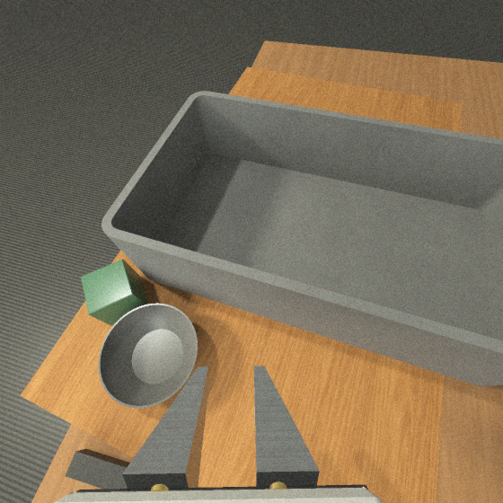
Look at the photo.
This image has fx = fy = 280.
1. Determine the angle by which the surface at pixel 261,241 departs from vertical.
90 degrees
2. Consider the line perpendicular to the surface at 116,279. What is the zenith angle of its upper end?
0 degrees
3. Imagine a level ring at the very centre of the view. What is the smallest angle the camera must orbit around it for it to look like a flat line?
61 degrees
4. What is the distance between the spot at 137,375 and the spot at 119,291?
8cm
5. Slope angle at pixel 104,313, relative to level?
89 degrees
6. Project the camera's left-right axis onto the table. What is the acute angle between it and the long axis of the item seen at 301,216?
19 degrees
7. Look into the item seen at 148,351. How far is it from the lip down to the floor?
2cm
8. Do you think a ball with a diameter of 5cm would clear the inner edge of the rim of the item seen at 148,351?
Yes
